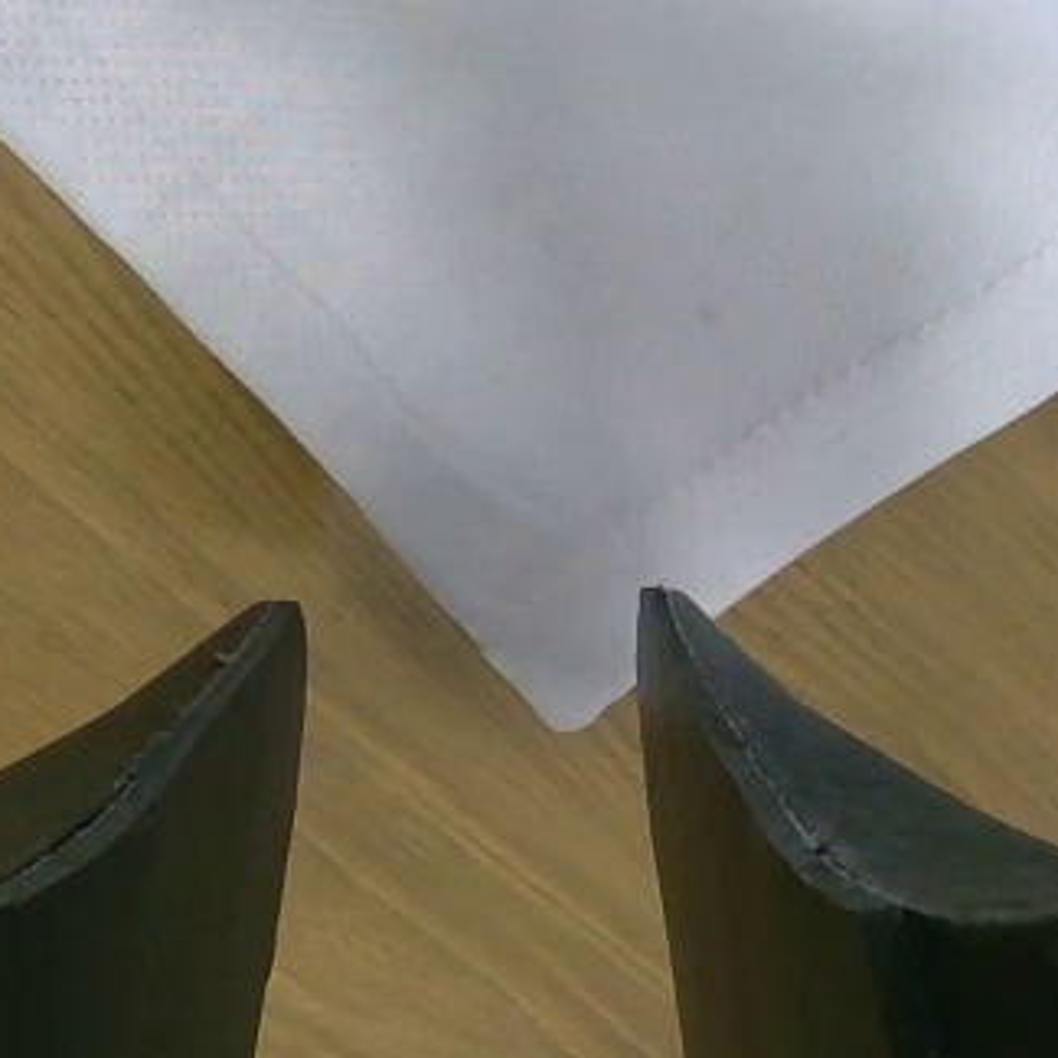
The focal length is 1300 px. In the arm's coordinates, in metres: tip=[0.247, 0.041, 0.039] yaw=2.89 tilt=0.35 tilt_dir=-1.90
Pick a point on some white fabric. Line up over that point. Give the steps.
White fabric: pixel (654, 86)
Going straight down, the gripper lands at: (467, 544)
Offset right in the picture ≈ 0.021 m
Offset up in the picture ≈ 0.057 m
Picture right, in the arm's axes = (cos(yaw), sin(yaw)) = (cos(2.89), sin(2.89)) = (-0.969, 0.249)
Picture up, in the arm's axes = (-sin(yaw), cos(yaw)) = (-0.249, -0.969)
Move = offset right · picture right + offset up · picture up = 0.021 · (-0.969, 0.249) + 0.057 · (-0.249, -0.969) = (-0.035, -0.050) m
New position = tip + move = (0.247, 0.041) + (-0.035, -0.050) = (0.212, -0.009) m
Length of the move = √((-0.035)² + (-0.050)²) = 0.061 m
Lined up to begin with (within 0.02 m)? 0.061 ≥ 0.02, so no
